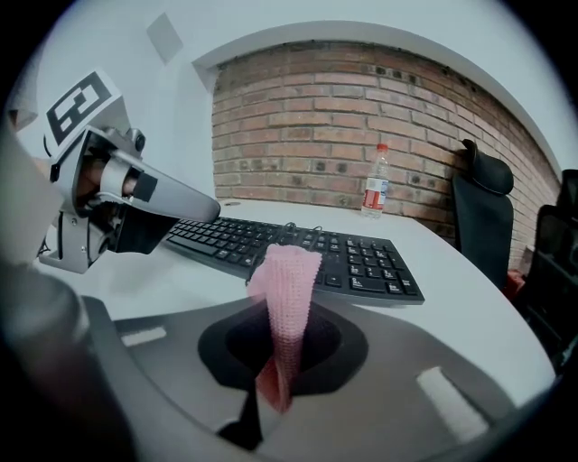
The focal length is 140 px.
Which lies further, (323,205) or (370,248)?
(323,205)

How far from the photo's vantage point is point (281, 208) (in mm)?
461

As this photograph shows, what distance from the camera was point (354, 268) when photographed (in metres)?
0.137

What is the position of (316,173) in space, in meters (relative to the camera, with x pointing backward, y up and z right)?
(-0.484, 0.194, 0.104)

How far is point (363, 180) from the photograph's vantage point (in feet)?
1.461

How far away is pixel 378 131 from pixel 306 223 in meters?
0.426

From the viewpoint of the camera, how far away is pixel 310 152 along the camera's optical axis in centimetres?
46.4

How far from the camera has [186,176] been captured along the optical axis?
48.7 centimetres

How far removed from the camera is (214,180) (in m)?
0.616

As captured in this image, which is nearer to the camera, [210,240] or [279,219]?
[210,240]

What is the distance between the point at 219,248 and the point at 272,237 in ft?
0.255

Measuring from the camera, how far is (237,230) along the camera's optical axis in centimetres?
22.2

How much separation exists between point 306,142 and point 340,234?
0.400 metres

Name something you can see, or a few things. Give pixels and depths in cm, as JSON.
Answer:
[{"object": "pink cloth", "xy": [287, 284], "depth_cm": 7.1}]

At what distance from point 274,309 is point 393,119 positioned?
2.064ft

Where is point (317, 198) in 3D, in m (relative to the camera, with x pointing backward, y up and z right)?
(-0.516, 0.104, 0.112)

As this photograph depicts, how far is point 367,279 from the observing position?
4.83 inches

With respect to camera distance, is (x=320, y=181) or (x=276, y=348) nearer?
(x=276, y=348)
